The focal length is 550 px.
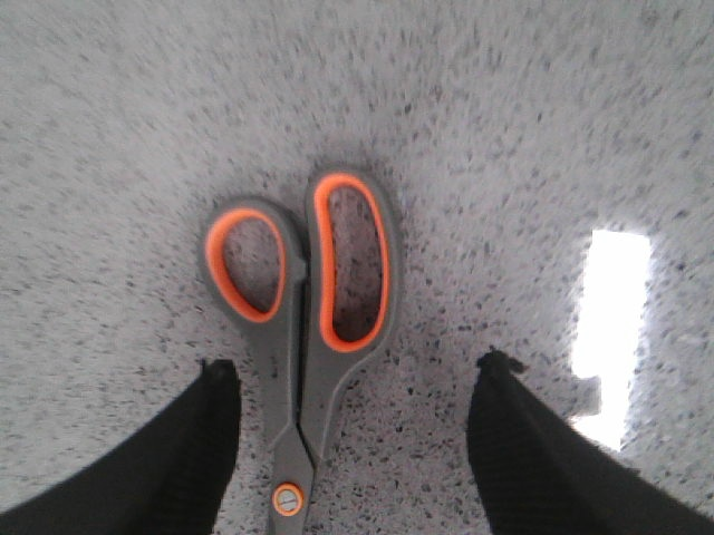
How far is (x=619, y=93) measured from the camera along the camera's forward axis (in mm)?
194

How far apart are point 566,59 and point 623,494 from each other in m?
0.168

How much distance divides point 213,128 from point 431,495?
0.535 feet

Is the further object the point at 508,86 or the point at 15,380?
the point at 15,380

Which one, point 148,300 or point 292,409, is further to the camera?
point 148,300

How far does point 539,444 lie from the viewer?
8.2cm

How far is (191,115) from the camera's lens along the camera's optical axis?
0.750 ft

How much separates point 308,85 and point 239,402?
0.147 m

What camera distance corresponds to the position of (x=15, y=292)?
0.779ft

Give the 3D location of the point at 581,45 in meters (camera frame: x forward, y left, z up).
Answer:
(0.199, -0.080, 0.072)

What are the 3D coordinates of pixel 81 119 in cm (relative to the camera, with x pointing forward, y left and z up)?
(23.9, 11.9, 5.4)

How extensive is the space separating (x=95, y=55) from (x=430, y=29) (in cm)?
14.5

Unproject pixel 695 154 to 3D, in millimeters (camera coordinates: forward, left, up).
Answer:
(187, -114, 31)

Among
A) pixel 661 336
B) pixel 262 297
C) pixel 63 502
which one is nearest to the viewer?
pixel 63 502

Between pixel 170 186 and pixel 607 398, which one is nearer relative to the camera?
pixel 607 398

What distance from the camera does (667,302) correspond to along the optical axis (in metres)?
0.184

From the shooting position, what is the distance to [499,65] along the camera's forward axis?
0.670 feet

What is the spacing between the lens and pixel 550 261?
0.633 feet

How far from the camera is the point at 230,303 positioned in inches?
8.17

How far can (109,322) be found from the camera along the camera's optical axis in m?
0.227

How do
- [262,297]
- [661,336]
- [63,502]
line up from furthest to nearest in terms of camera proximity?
[262,297] → [661,336] → [63,502]

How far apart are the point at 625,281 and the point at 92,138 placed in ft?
0.714

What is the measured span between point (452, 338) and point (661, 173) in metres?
0.091
